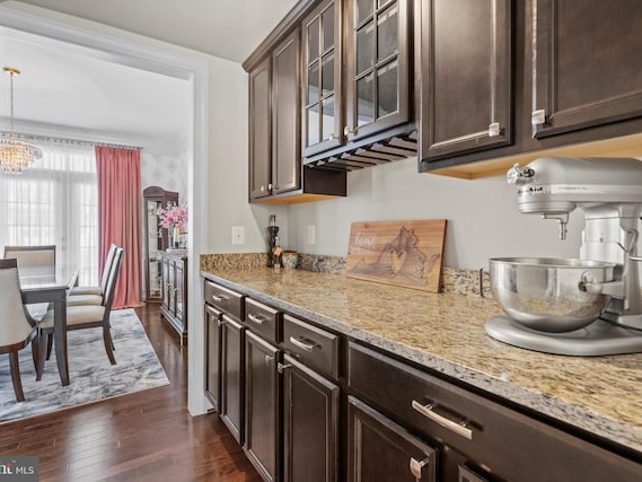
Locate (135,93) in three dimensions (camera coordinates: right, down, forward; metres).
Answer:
(-1.90, -1.52, 3.52)

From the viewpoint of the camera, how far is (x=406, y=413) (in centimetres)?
79

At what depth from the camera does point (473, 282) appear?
51.9 inches

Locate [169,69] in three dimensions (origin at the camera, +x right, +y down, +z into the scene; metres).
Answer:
(-0.99, -1.12, 2.23)

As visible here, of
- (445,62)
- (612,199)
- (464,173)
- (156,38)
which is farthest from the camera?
(156,38)

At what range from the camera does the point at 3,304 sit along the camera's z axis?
7.44 feet

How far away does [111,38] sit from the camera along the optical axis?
2.02m

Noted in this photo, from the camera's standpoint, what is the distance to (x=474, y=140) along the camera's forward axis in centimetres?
98

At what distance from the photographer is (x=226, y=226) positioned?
240 cm

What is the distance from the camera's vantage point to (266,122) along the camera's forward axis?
2223 mm

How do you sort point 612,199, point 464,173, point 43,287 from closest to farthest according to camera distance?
point 612,199 < point 464,173 < point 43,287

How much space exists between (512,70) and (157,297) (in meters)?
5.86

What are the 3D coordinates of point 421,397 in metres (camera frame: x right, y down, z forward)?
(0.22, 0.35, 0.75)

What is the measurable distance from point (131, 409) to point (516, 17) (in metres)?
2.84

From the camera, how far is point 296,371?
1234mm

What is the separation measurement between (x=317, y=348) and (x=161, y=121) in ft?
14.1

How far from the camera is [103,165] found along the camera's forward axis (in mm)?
5193

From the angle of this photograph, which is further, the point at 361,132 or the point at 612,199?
the point at 361,132

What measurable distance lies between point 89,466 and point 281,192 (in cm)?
175

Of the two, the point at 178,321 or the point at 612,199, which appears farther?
the point at 178,321

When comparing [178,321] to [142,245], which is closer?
[178,321]

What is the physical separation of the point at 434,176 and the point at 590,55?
2.52ft

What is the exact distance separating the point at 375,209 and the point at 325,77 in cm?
70
